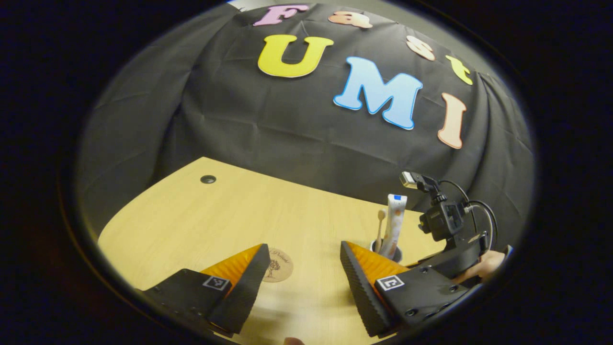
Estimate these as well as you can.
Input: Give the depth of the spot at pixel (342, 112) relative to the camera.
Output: 64.3cm
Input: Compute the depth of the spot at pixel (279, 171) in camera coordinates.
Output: 76.3cm
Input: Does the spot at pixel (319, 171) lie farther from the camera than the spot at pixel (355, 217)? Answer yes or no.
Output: Yes
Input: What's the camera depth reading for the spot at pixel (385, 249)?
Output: 26.8cm
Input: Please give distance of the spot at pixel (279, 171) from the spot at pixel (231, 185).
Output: 30.9cm
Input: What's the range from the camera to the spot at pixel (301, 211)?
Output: 46.2cm
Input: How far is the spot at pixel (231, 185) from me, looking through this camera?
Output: 48.8cm
